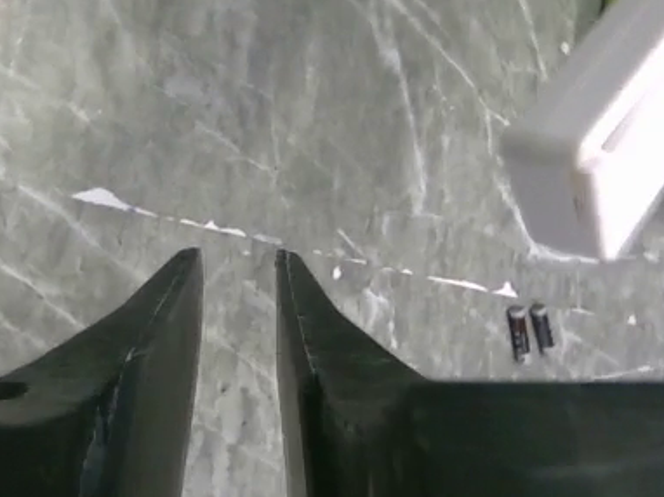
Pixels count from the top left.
The depth at the surface at (642, 362) is 63.9 cm.
The depth at the surface at (134, 238) is 28.1 cm.
The depth at the surface at (183, 153) is 29.1 cm.
